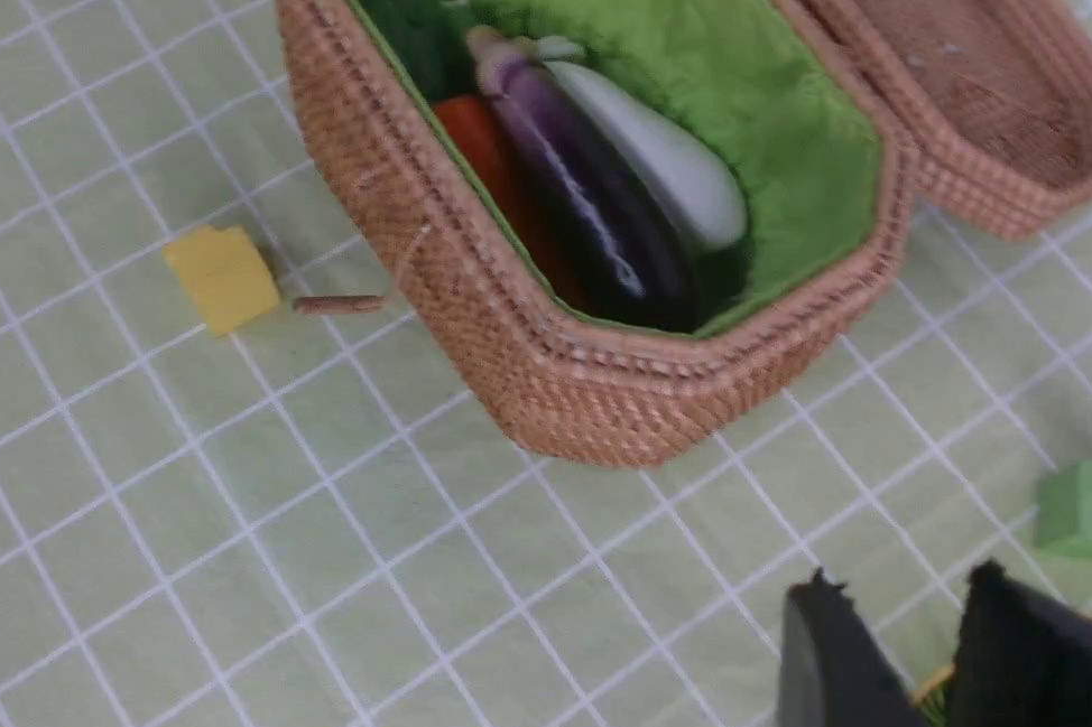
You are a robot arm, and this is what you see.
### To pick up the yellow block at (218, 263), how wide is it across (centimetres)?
Around 3.6 cm across.

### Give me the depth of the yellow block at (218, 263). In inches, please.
About 17.7 in.

